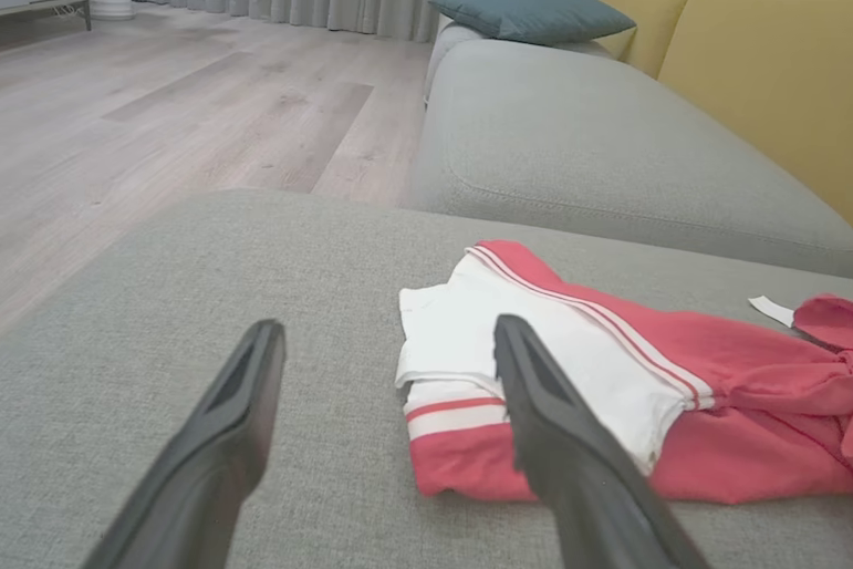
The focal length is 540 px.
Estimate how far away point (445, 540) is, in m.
0.210
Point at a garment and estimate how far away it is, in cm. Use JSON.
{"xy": [673, 396], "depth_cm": 24.3}
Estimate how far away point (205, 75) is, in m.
2.155
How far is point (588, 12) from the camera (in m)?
1.603
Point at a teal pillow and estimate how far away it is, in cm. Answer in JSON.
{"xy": [531, 11], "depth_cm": 155.5}
